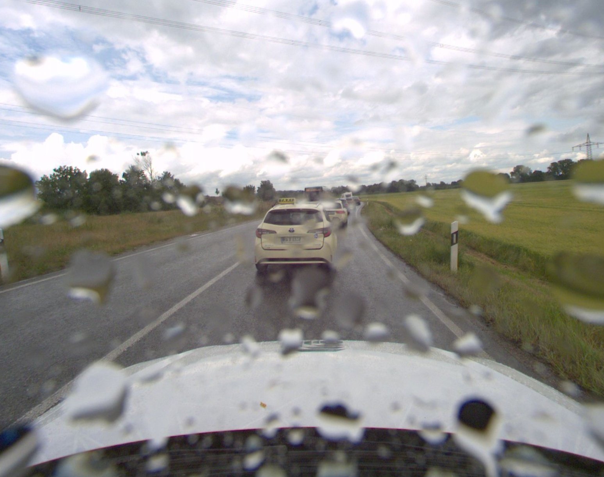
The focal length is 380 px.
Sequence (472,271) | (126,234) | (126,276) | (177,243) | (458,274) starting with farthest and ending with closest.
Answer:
(126,234)
(177,243)
(126,276)
(472,271)
(458,274)

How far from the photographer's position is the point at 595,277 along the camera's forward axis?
8634 mm

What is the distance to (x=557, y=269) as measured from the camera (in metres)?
10.0

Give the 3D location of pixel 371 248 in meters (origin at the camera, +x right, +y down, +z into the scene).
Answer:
(2.12, 0.25, 11.52)

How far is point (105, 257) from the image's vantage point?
11286 millimetres

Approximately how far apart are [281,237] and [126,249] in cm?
775

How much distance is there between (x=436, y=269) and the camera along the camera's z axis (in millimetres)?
7602

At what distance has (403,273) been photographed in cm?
760

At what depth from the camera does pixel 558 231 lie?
52.6 ft

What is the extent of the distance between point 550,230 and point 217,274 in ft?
51.6

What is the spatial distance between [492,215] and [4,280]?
90.8ft

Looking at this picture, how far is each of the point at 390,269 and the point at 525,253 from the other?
600 centimetres

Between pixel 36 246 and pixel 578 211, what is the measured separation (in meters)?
32.5

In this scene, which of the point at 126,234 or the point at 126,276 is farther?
the point at 126,234

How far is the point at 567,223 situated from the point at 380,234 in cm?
1141

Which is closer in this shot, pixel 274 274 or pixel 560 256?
pixel 274 274

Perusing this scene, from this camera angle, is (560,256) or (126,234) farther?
(126,234)

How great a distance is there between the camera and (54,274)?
8.57m

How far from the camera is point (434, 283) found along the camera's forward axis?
740 cm

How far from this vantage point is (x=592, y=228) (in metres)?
16.6

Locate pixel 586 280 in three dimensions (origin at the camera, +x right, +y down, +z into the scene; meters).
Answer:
(6.74, 0.94, 9.03)

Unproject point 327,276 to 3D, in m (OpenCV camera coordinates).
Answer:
(0.50, 0.71, 7.49)

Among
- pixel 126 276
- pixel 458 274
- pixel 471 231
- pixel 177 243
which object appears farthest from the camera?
pixel 471 231
